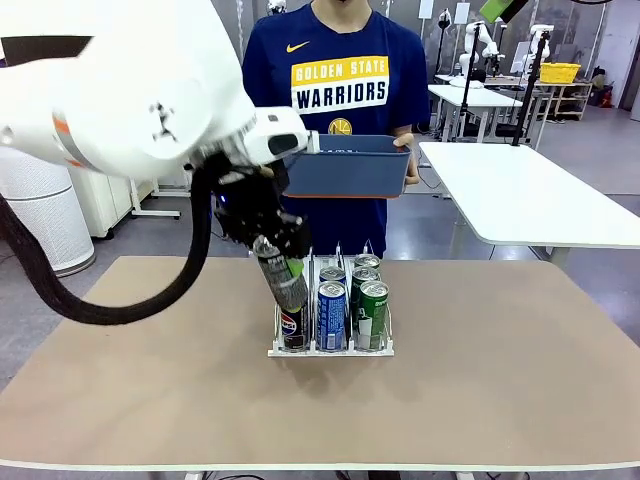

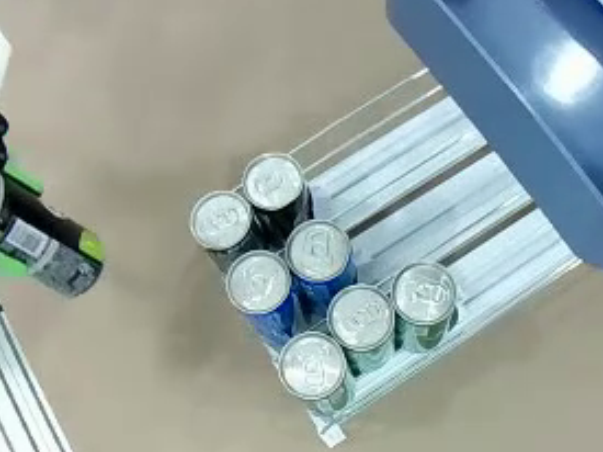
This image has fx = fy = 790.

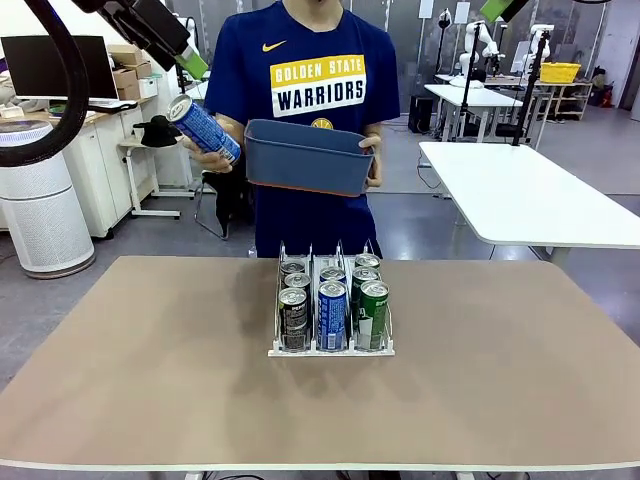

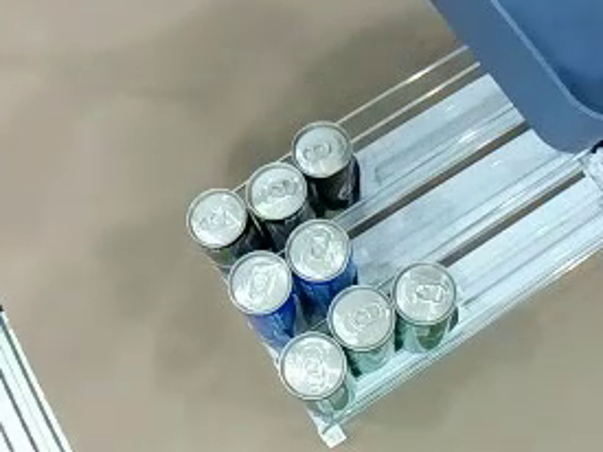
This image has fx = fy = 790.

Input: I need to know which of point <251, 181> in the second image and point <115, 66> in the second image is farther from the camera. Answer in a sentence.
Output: Point <115, 66> in the second image is farther.
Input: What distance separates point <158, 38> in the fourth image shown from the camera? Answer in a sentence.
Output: It's roughly 87.7 cm from the lens.
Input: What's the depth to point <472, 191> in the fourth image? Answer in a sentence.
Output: That's 76.6 cm.
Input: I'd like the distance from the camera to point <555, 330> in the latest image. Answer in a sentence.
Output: It's about 71.7 cm away.
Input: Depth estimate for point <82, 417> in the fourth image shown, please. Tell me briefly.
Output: Looks like 74.9 cm.
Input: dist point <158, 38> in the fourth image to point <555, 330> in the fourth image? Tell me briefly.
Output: 53.4 cm
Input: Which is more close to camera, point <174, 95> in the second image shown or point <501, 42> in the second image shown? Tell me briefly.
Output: Going with point <501, 42> in the second image shown.
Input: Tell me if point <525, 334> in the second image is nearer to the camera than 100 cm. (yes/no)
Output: Yes.
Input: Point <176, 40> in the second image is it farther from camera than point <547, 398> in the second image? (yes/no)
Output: Yes.
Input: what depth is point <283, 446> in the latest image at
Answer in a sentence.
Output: Its depth is about 71.5 cm.
